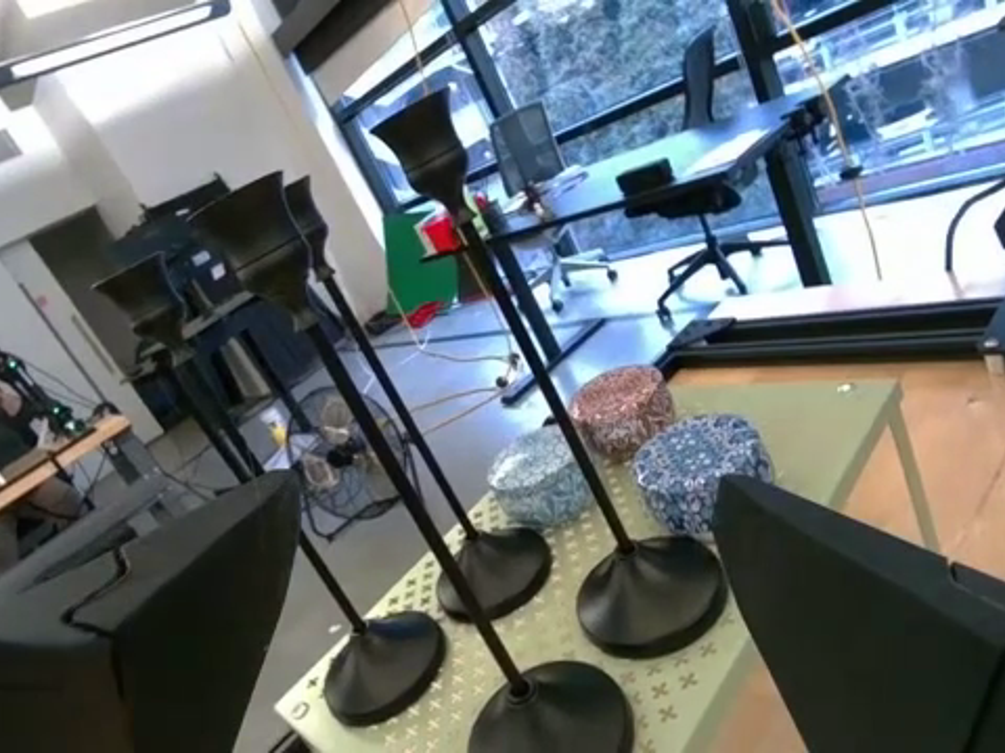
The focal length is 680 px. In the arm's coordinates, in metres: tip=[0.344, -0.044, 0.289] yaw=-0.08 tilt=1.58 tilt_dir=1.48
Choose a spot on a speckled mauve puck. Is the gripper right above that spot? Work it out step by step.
Speckled mauve puck: at (624, 400)
Spot straight below the gripper: below the image
Gap right in the image ~ 0.057 m
Gap up in the image ~ 0.292 m
Image right, in the arm's axes = (cos(yaw), sin(yaw)) = (cos(-0.08), sin(-0.08)) = (0.997, -0.080)
Image up, in the arm's axes = (-sin(yaw), cos(yaw)) = (0.080, 0.997)
Move = gap right * image right + gap up * image up = 0.057 * (0.997, -0.080) + 0.292 * (0.080, 0.997) = (0.080, 0.287) m
Target = tip + move = (0.344, -0.044) + (0.080, 0.287) = (0.424, 0.243) m
Length of the move = sqrt(0.080**2 + 0.287**2) = 0.298 m
Lined up (within 0.02 m)? 0.298 >= 0.02, so no
